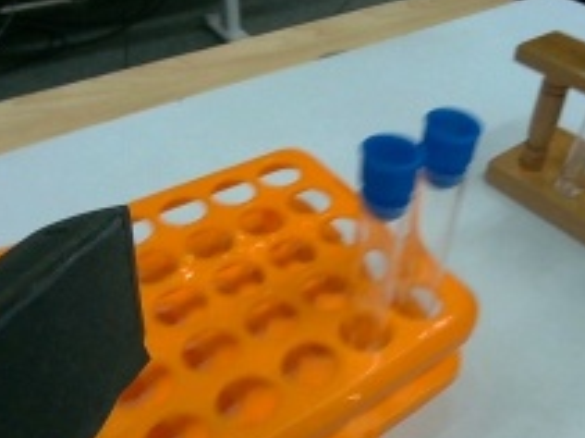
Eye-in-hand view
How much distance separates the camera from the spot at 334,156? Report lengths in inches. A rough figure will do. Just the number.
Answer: 14
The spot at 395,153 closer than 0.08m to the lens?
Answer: nope
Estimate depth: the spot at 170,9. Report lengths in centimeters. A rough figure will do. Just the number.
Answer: 204
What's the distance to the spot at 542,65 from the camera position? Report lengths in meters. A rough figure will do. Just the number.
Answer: 0.27
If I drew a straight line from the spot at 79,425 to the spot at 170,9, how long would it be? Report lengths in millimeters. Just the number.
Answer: 2123
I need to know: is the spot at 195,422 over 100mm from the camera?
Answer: yep
